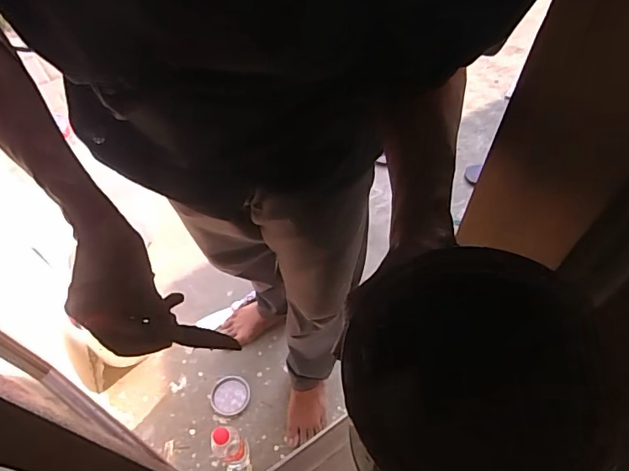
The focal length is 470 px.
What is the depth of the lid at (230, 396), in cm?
118.7
